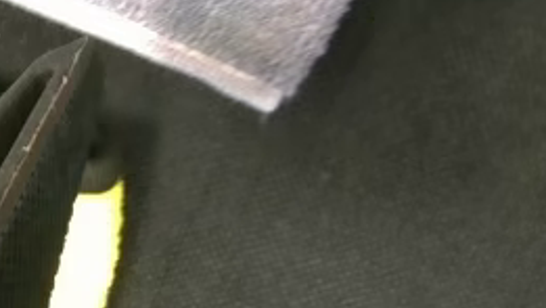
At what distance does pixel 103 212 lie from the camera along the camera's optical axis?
0.160 metres

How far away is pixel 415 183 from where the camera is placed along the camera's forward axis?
158mm

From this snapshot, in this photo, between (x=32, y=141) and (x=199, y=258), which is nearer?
(x=32, y=141)

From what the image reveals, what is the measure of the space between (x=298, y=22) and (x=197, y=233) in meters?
0.056

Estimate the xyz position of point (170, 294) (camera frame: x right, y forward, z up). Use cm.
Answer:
(-2.5, 16.8, -3.4)

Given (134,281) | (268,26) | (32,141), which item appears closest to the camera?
(32,141)

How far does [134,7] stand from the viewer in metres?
0.147

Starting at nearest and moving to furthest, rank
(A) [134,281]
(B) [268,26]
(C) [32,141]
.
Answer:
(C) [32,141] → (B) [268,26] → (A) [134,281]

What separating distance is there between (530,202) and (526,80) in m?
0.029

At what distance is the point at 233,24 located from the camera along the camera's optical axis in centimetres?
14.8

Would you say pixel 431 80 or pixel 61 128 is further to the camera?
pixel 431 80

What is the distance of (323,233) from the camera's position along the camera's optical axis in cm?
16.1

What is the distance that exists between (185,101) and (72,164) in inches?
1.95

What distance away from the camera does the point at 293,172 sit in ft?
0.519

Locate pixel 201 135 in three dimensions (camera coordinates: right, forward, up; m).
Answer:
(-0.016, 0.157, 0.004)

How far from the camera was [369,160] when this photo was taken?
0.514 ft

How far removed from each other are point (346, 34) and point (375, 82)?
13mm

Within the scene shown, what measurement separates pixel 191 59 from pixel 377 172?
0.050 m

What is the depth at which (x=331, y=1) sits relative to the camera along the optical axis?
0.475 feet

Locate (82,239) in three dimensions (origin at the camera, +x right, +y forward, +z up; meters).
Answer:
(-0.045, 0.163, -0.020)

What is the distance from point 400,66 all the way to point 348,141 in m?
0.021

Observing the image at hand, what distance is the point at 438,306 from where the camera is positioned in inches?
6.50

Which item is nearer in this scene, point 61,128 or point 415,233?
point 61,128
